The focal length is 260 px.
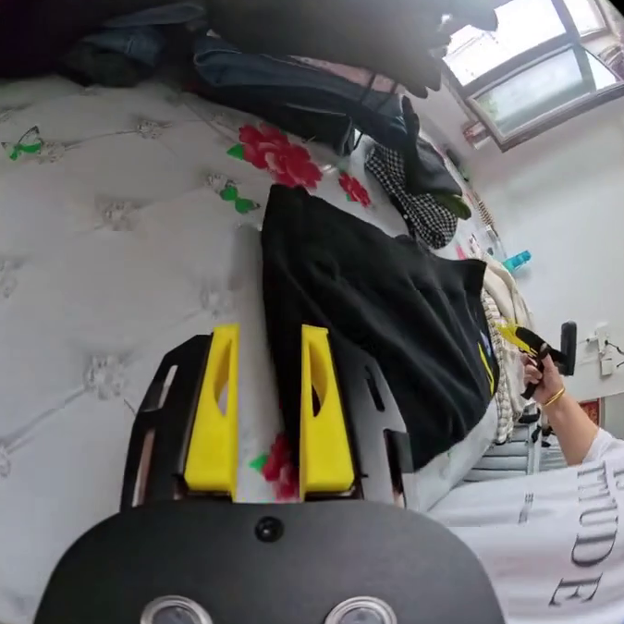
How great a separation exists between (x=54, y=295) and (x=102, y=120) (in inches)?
10.17

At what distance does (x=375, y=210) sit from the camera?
569 millimetres

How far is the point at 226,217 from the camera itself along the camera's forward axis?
0.992 feet

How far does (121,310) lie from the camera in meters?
0.197

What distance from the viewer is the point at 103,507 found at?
0.426 ft

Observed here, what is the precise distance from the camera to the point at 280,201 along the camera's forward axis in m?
0.332

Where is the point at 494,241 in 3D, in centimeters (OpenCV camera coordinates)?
(158.9, -61.4, 193.2)

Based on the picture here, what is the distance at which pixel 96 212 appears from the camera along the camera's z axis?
19.9cm

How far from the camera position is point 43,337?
14.2 centimetres

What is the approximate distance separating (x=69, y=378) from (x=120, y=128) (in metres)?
0.319

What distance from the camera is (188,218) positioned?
26.8 cm

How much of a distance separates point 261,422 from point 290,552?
230 mm

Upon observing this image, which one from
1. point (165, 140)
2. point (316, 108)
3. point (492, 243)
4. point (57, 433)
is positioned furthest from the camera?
point (492, 243)

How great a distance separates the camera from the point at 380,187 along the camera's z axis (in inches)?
25.16

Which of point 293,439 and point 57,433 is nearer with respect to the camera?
point 57,433

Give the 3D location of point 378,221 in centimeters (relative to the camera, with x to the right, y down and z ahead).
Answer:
(15.1, -20.1, 55.7)

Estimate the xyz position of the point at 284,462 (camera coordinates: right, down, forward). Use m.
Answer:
(-0.027, 0.165, 0.255)

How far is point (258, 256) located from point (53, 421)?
283 millimetres

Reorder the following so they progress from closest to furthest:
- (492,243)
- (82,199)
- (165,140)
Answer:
(82,199), (165,140), (492,243)

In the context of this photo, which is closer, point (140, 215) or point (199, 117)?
point (140, 215)

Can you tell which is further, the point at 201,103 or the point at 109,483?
the point at 201,103

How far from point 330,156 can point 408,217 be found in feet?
0.905

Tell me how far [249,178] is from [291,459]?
37.9 centimetres
